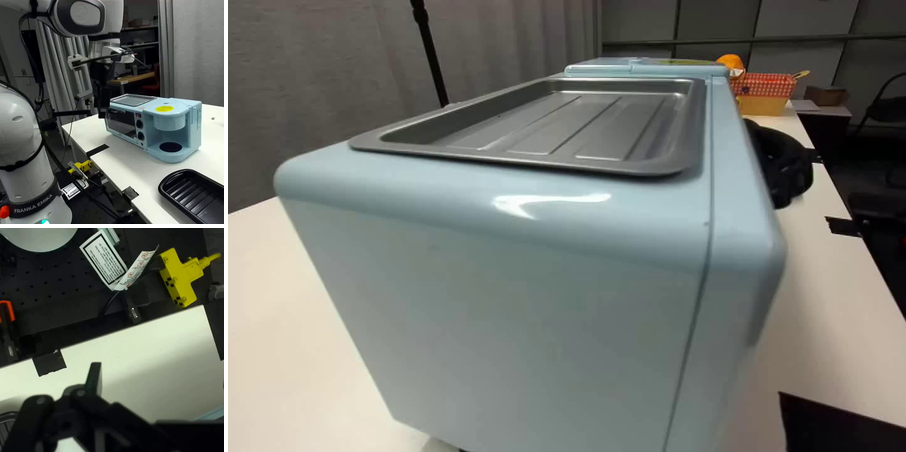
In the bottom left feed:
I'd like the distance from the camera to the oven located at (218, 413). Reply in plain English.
The camera is 39.6 cm from the oven located at (218, 413).
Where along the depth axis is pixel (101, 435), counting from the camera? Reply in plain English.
I'd say 9.7 cm.
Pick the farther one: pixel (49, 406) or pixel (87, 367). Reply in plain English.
Pixel (87, 367) is the farther one.
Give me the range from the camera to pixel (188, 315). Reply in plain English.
Roughly 42.1 cm from the viewpoint.
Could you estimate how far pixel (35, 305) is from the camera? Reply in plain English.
It's roughly 43.5 cm from the lens.
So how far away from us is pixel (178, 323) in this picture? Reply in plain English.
Pixel (178, 323) sits about 42.0 cm away.
